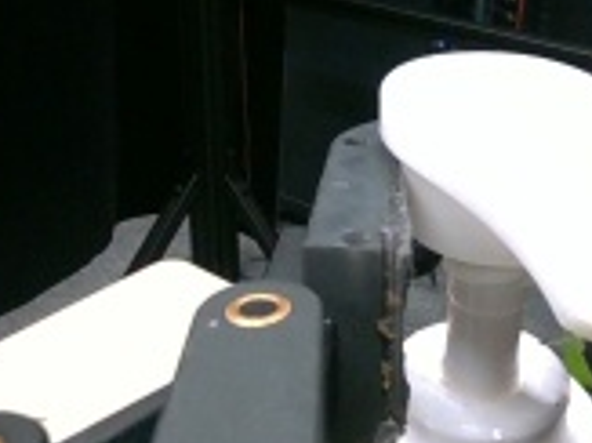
How far is the spot at x=154, y=197 from me, looking through this camera in m?
Answer:
1.98 m
How far is the spot at x=248, y=5 from me, looking through this camera in m?
Answer:
1.79 m
How far is the spot at x=19, y=274 from me, looking through this camera in m?
Answer:
1.72 m
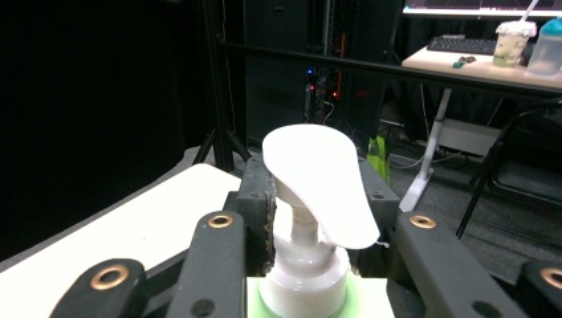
How far is the spot at x=186, y=149 from me, looking through this camera in m?
Answer:
1.72 m
How far is the spot at x=497, y=240 from me, looking through this camera in m?
Answer:
1.23 m
How far is the spot at x=28, y=93 from me, looking through this camera in m?
Answer:
0.95 m
